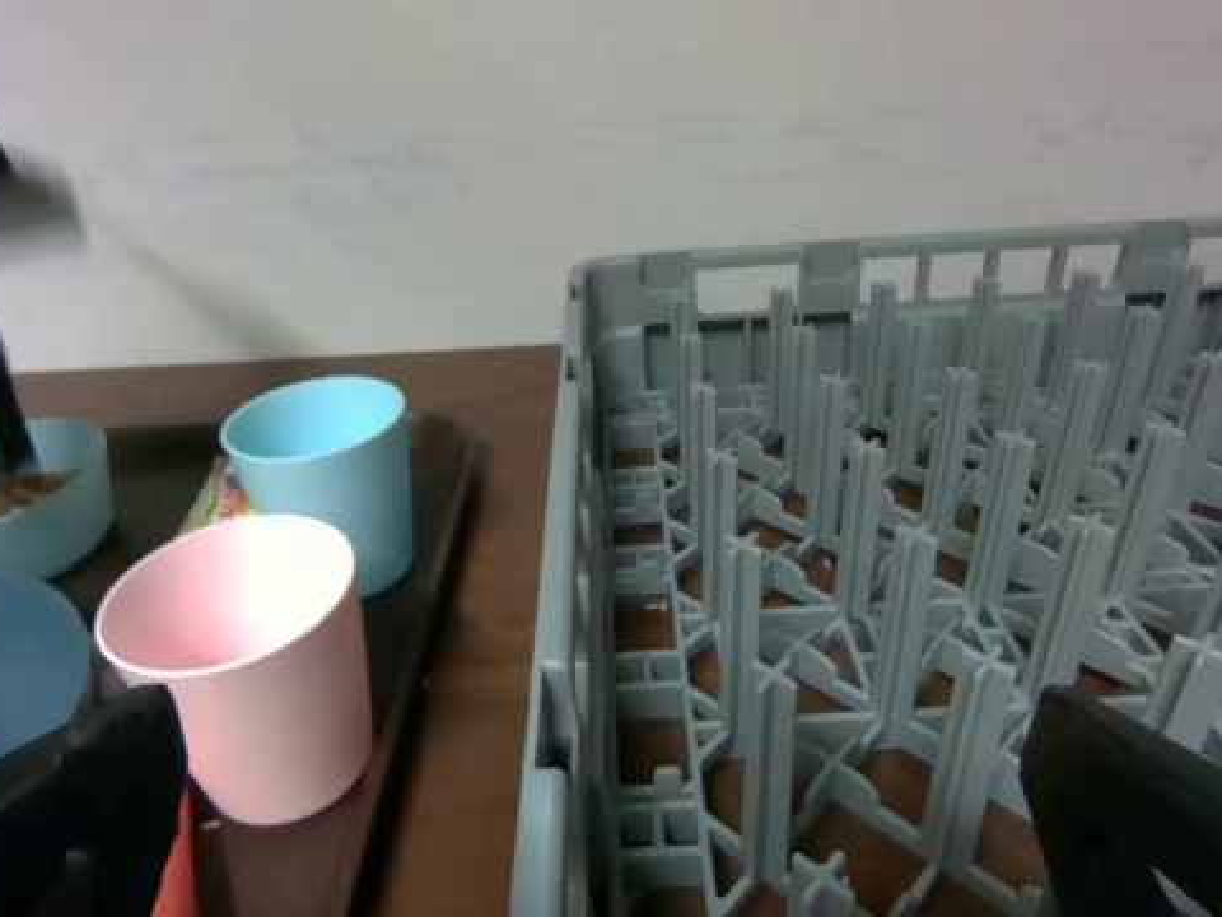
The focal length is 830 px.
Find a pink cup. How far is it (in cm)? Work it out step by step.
Location: (227, 620)
Edge pixels: (181, 537), (356, 775)
Size in the image = sqrt((356 - 181)**2 + (775 - 537)**2) = 295 px
Actual size ~ 10.0 cm
Depth = focal length * actual size / size in the image = 830 * 10.0 / 295 = 28.1 cm
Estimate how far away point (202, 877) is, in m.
0.260
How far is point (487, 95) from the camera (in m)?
0.541
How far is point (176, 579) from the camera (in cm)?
27.6
